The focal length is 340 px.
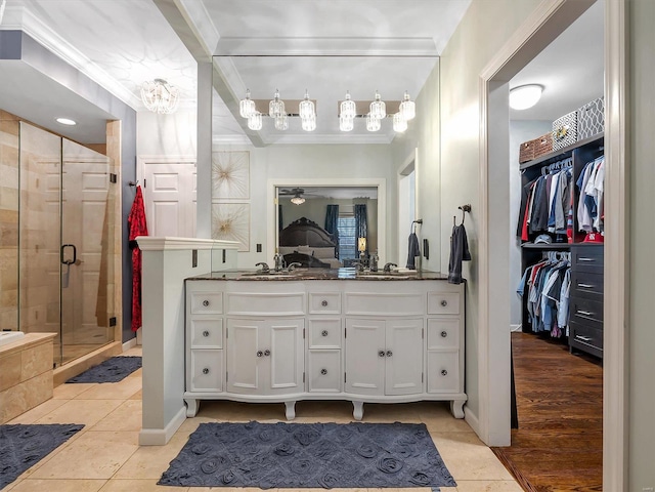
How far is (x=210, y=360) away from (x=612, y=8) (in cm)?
255

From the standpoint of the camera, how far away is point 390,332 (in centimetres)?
225

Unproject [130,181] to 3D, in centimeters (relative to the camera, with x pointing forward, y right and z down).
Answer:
(388, -223, -72)

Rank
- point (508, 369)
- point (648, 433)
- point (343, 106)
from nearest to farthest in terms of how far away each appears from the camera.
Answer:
point (648, 433)
point (508, 369)
point (343, 106)

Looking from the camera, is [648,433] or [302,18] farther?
[302,18]

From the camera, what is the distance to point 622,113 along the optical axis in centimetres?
105

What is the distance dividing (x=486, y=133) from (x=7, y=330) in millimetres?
4127

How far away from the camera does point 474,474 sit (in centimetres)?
169

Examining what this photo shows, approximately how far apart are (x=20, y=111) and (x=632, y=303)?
15.7ft

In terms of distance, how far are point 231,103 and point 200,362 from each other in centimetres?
207

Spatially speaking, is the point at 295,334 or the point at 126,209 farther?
the point at 126,209

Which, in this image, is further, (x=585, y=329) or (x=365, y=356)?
(x=585, y=329)

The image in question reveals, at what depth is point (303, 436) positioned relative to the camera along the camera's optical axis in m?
2.00

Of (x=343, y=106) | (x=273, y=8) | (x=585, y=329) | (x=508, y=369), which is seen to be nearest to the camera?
(x=508, y=369)

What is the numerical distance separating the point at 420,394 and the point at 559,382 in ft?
4.66

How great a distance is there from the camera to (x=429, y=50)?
2.72m

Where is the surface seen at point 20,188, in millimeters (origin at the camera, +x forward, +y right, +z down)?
(3141, -2814, -531)

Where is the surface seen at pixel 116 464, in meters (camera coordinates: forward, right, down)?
(1.77, -1.09, 1.13)

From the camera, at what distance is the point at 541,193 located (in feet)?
13.1

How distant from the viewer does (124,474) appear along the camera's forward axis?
170 centimetres

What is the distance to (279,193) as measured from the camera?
2846mm

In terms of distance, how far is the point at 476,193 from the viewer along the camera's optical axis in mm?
2074

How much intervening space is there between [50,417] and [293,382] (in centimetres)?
163
